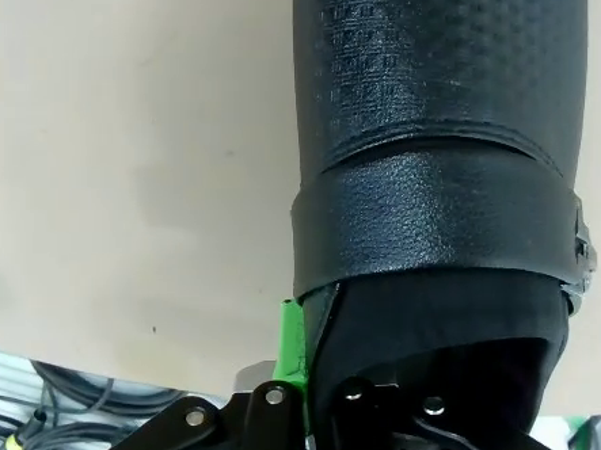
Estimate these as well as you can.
**Estimate how far from the lens point column 596, row 198 is.**
187 millimeters

**Depth reading at point column 303, row 23?**
111 millimeters

**How far is it from point column 240, row 336 over to point column 87, row 339?**
88 millimeters

**Is point column 22, row 125 or point column 87, row 339 the nearer one?**
point column 22, row 125

**Estimate the camera's range to point column 84, row 349.**
252 millimeters

